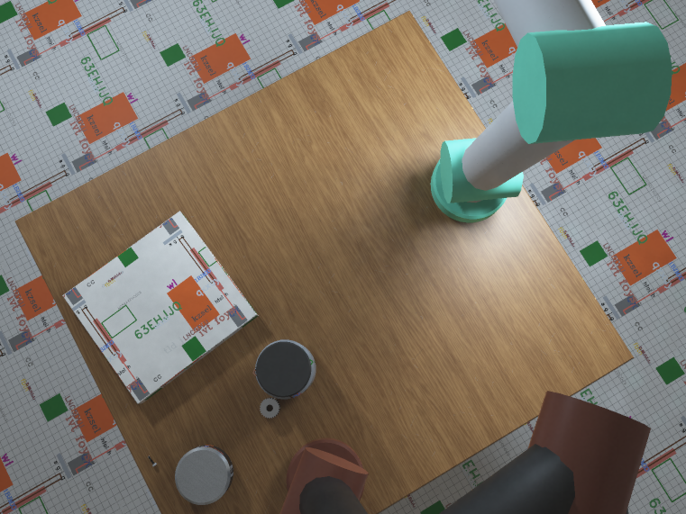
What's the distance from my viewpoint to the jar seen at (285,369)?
95.3 cm

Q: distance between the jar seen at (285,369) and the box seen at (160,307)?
24.6 cm

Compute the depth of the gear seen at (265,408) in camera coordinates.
103.2 cm

